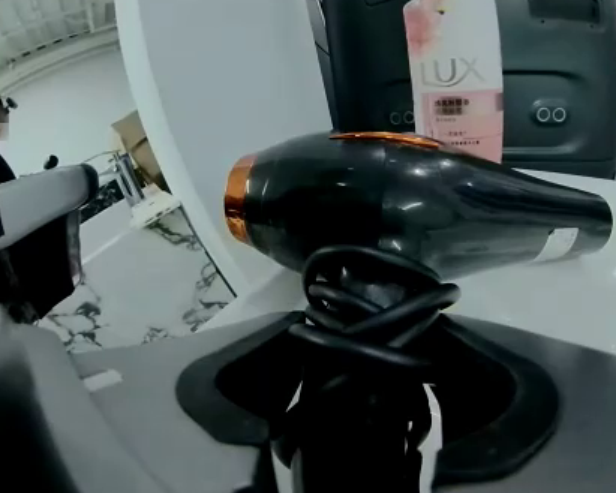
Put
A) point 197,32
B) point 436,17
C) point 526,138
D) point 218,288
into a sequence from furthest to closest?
point 218,288
point 526,138
point 197,32
point 436,17

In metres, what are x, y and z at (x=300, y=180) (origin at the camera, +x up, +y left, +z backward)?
(0.030, 0.004, -0.101)

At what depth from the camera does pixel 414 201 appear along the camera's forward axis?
0.290 feet

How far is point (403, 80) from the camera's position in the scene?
26.8 cm

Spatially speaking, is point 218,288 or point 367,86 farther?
point 218,288

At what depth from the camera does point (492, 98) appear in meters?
0.10

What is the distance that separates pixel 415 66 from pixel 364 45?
25.6 centimetres

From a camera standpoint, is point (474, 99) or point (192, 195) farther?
point (192, 195)

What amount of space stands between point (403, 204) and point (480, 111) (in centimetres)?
10.1

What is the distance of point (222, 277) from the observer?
490 millimetres

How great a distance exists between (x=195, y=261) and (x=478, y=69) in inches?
19.66

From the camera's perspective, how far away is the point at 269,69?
249 mm

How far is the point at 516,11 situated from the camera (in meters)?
0.11

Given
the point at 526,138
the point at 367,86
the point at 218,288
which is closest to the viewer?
the point at 526,138

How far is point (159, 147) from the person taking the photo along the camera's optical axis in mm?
288

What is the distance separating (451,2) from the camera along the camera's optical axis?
0.07m

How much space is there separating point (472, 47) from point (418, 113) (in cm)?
6.2

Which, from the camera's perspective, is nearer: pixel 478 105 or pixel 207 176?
pixel 478 105

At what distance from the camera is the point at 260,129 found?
276mm

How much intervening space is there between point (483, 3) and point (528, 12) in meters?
0.23

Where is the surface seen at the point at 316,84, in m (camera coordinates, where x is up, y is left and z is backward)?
(0.254, -0.003, -0.304)

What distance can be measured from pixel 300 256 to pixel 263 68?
273 mm

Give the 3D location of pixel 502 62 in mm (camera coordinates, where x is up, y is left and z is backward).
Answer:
(240, -251, -163)
